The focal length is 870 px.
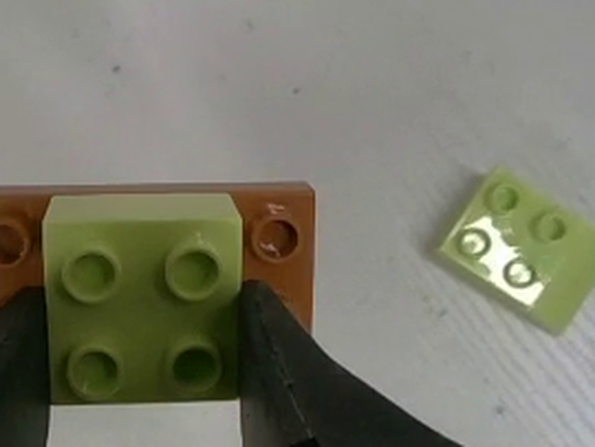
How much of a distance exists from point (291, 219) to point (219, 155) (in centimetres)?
14.6

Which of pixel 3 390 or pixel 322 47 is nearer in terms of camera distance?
pixel 3 390

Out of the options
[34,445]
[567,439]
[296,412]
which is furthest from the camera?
[567,439]

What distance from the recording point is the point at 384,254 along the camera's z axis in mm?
294

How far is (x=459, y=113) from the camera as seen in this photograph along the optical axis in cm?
29.8

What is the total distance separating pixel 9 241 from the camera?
15.0cm

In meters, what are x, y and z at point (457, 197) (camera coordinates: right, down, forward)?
(0.051, -0.009, 0.295)

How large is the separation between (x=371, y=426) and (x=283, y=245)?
74 mm

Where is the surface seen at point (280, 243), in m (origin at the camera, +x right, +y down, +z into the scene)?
(-0.003, 0.003, 0.159)

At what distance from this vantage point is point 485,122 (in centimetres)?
29.7

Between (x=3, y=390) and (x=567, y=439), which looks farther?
(x=567, y=439)

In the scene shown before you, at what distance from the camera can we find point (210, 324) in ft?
0.459

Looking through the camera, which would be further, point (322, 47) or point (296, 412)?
point (322, 47)

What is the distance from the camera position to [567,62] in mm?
299

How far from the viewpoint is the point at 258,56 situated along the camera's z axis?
0.300 metres

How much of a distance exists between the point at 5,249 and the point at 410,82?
181 millimetres

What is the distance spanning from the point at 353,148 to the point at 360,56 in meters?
0.032

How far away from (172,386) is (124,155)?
0.559 ft

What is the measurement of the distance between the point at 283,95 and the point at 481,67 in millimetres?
66

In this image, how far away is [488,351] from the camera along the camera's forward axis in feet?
0.953

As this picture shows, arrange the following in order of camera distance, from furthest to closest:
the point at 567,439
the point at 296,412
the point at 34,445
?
the point at 567,439
the point at 34,445
the point at 296,412

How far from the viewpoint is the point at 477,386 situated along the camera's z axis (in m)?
0.290

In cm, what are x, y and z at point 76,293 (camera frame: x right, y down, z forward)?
(-3.4, 1.1, 13.2)
